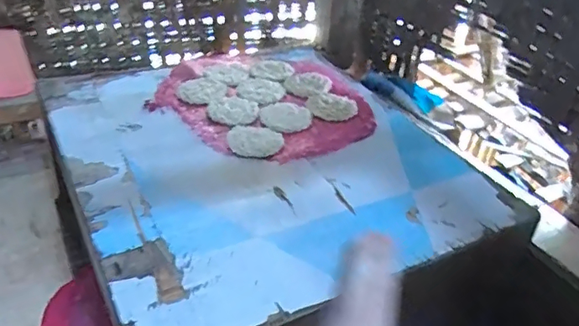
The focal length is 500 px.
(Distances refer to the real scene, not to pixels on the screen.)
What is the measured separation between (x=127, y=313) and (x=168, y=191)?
7.53 inches

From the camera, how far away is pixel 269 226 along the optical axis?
23.45 inches

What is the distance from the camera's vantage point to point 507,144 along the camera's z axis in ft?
3.34

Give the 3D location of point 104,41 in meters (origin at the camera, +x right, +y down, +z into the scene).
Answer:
(-0.398, -0.261, 1.079)

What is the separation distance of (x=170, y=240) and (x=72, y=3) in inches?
27.26

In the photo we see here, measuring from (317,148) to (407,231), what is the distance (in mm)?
190

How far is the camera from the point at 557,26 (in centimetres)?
80.9

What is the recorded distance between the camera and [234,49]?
1.21 metres

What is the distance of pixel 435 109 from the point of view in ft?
3.68

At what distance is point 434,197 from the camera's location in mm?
661

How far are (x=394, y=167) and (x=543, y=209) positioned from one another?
358 millimetres

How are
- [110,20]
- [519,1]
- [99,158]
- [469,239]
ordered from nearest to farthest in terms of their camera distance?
[469,239], [99,158], [519,1], [110,20]

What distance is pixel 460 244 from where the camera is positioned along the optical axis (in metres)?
0.59

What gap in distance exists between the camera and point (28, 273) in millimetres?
1107

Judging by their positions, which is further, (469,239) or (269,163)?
(269,163)

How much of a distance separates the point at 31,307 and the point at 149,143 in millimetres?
683

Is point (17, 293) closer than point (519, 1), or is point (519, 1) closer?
point (519, 1)

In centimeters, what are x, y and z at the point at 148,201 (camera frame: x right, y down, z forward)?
(-17.1, 4.6, 60.7)

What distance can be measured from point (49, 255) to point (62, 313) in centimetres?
41.1

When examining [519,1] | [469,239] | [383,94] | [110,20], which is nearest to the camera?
[469,239]

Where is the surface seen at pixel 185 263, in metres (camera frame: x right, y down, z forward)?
(-0.110, 0.105, 0.527)

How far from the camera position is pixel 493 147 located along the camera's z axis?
1.02 metres

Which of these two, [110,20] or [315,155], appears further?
[110,20]
